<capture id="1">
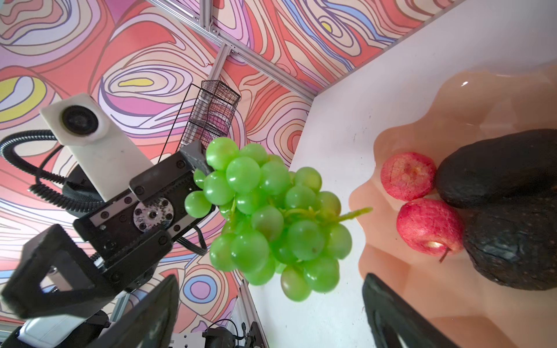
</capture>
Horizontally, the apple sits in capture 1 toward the right.
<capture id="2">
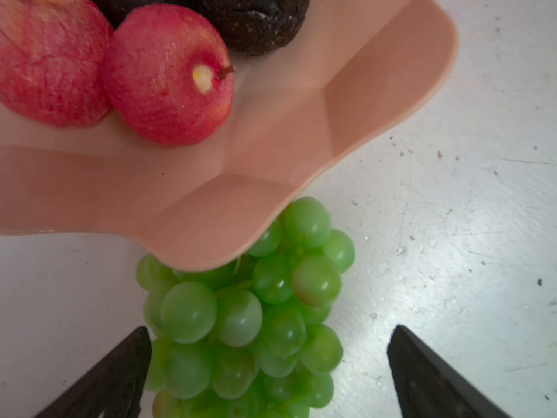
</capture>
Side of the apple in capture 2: left.
